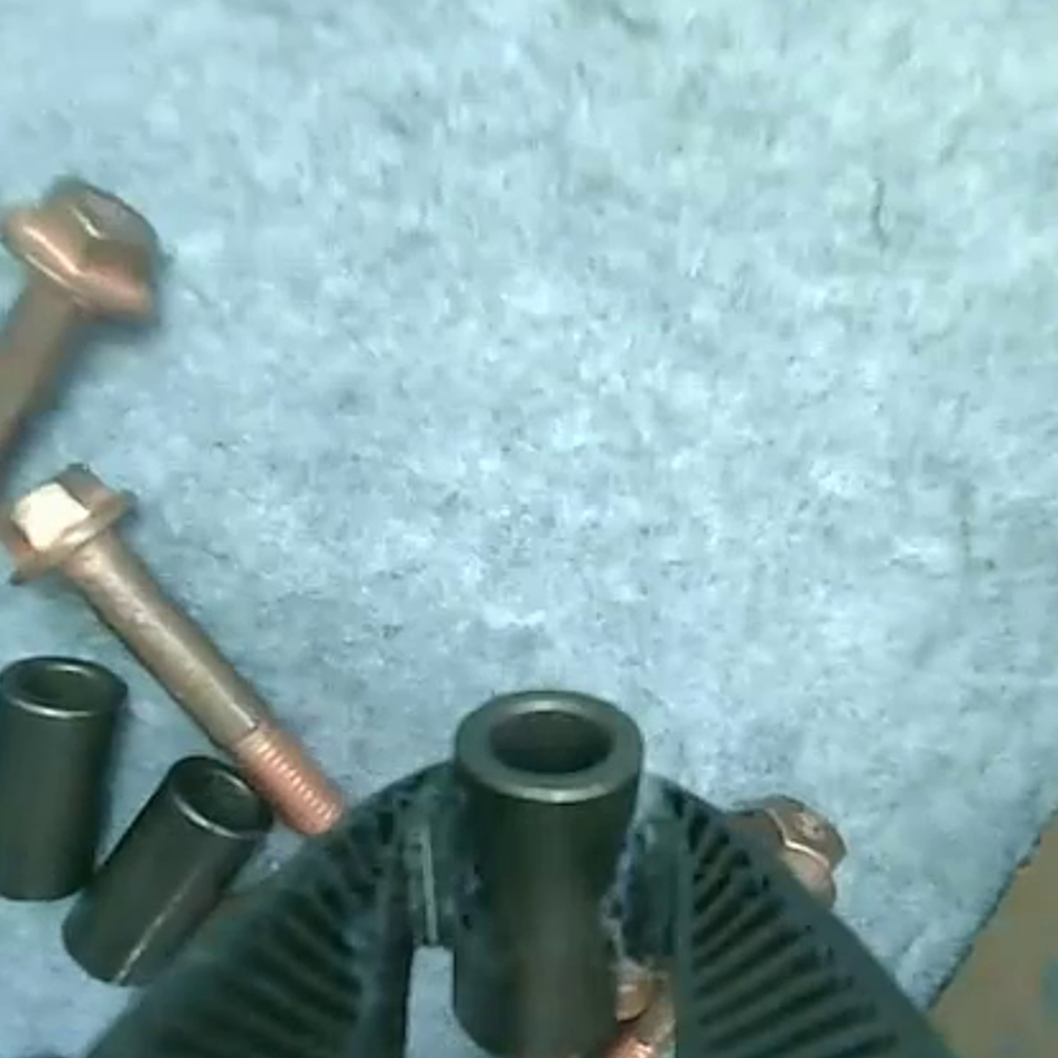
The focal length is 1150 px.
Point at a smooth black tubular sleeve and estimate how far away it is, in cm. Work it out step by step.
Position in the image: (57, 704)
Opposite edges: (25, 898), (67, 657)
Span in the image = sqrt((67 - 25)^2 + (898 - 657)^2) = 245 px
Physical span: about 3.8 cm
Depth = focal length * physical span / span in the image = 1150 * 3.8 / 245 = 17.8 cm
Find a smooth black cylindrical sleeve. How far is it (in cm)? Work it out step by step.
Position in the image: (200, 829)
Opposite edges: (95, 975), (236, 775)
Span in the image = sqrt((236 - 95)^2 + (975 - 775)^2) = 245 px
Physical span: about 3.8 cm
Depth = focal length * physical span / span in the image = 1150 * 3.8 / 245 = 17.8 cm
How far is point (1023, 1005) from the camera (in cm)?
17.2
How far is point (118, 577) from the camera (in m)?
0.165
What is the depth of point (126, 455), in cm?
17.0
